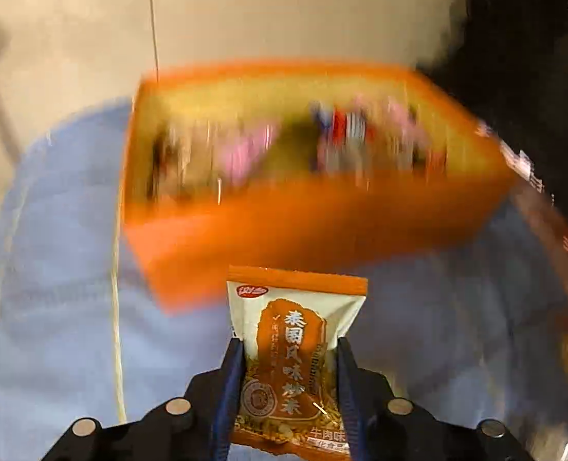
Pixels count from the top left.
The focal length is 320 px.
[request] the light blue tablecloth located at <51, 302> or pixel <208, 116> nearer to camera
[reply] The light blue tablecloth located at <51, 302>
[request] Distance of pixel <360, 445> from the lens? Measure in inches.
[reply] Approx. 2.6 inches
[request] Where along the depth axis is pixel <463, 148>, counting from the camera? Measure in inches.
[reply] Approx. 12.1 inches
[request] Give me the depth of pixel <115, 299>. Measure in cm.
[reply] Approx. 25.5 centimeters
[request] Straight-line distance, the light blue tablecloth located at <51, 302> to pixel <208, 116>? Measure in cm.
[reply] Approx. 24.9 centimeters
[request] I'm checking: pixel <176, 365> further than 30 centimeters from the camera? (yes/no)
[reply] No
